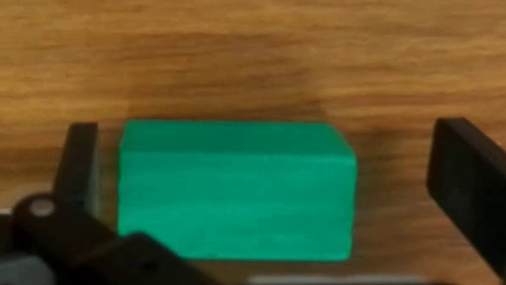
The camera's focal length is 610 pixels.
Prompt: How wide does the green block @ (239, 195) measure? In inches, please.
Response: 1.5 in

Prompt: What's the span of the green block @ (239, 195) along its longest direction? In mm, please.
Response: 61 mm

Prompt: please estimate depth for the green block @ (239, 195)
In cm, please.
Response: 16.0 cm

